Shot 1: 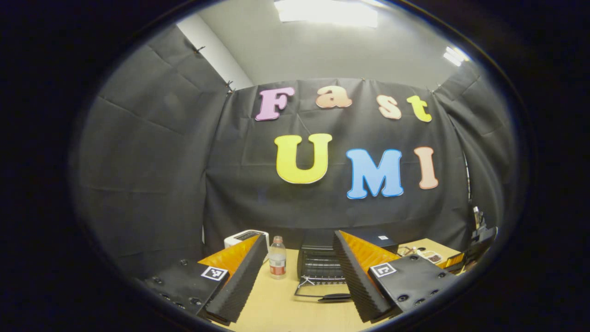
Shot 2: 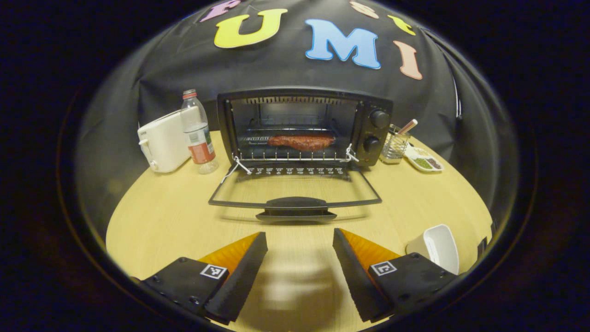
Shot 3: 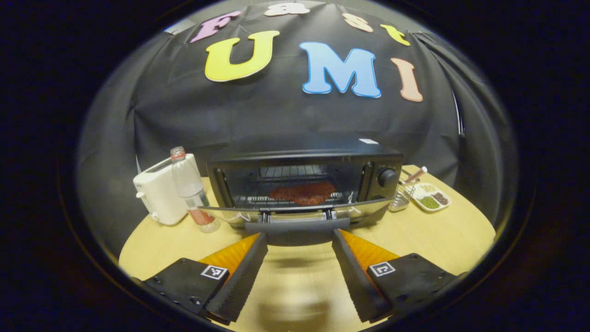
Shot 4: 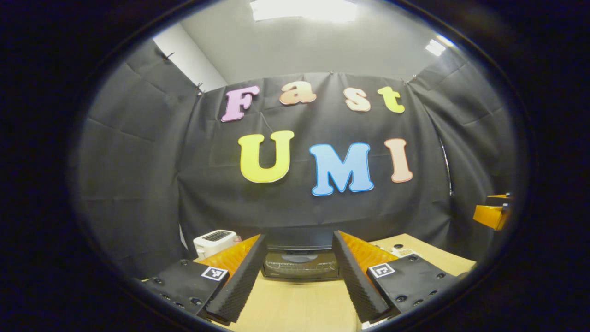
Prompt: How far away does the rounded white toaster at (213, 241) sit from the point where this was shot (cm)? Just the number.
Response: 50

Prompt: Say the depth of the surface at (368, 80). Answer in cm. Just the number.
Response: 103

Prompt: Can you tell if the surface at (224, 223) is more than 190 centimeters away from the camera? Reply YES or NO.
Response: NO

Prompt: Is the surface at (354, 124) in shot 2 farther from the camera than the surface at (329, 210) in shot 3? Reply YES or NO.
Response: YES

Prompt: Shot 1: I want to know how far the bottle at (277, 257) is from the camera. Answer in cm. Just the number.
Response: 44

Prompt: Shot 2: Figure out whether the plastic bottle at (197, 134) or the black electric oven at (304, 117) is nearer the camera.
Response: plastic bottle

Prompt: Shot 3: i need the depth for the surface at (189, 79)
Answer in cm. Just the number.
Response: 40

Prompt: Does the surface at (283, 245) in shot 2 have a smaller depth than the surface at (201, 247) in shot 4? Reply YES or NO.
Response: YES

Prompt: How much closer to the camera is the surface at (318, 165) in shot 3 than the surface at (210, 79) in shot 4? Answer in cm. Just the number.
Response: 157

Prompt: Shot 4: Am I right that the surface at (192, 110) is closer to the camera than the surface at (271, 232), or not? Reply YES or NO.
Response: NO

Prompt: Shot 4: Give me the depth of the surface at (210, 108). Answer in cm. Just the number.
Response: 106

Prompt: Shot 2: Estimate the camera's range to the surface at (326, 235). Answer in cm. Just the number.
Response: 21

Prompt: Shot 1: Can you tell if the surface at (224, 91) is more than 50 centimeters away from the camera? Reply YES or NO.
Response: YES

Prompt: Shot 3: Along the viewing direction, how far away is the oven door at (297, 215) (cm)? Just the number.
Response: 15

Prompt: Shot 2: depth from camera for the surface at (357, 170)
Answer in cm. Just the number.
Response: 34

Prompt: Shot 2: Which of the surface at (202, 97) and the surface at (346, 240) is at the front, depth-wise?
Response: surface at (346, 240)

